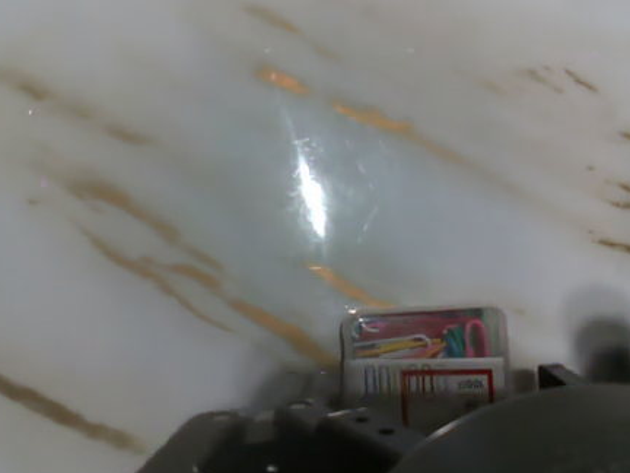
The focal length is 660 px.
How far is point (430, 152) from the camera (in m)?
0.235
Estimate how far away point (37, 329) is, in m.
0.228
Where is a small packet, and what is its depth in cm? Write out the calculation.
Position in the image: (423, 354)
Opposite edges: (343, 370), (508, 370)
Size in pixels = 508 − 343 = 165 px
Physical size ≈ 5.1 cm
Distance = focal length × physical size ÷ size in pixels = 660 × 5.1 ÷ 165 = 20.4 cm
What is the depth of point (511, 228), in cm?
23.4
